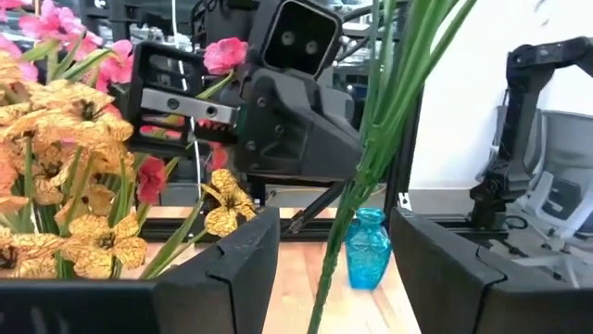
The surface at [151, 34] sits 903mm from the camera.
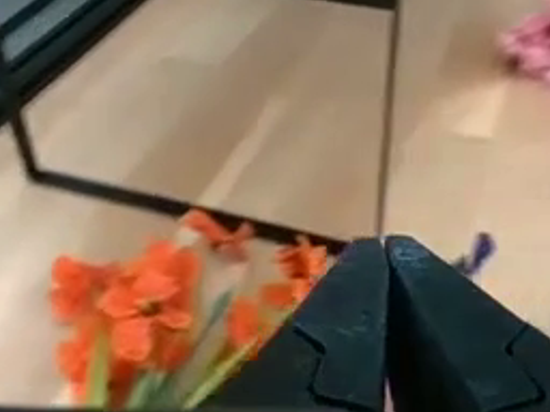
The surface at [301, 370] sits 66mm from the camera.
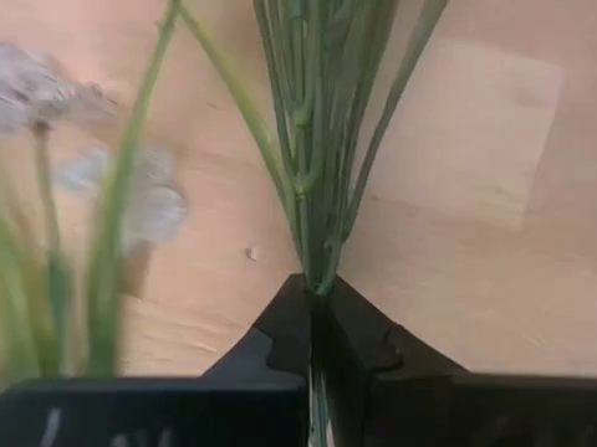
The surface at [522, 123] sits 108mm from the camera.
